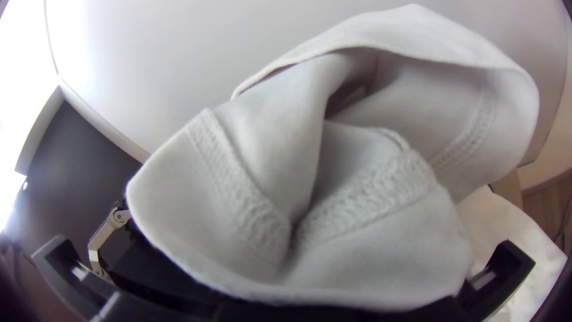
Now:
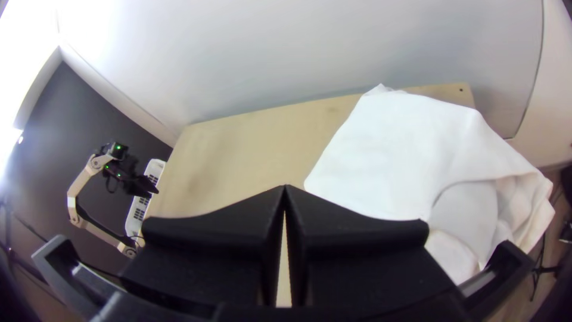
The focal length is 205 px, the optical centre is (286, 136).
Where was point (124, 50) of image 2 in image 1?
[129, 100]
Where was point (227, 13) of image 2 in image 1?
[249, 68]
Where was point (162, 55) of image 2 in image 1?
[172, 109]
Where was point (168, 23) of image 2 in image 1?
[176, 76]
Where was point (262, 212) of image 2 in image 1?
on the gripper
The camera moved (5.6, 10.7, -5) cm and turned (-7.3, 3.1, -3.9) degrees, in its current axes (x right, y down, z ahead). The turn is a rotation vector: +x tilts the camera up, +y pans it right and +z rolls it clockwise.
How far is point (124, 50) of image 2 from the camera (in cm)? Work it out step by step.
Same point in image 1: (129, 100)
Lens distortion: too large to triangulate
Depth: about 62.3 cm
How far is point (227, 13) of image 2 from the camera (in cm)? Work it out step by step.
Same point in image 1: (249, 68)
Lens distortion: too large to triangulate
Depth: about 41.0 cm
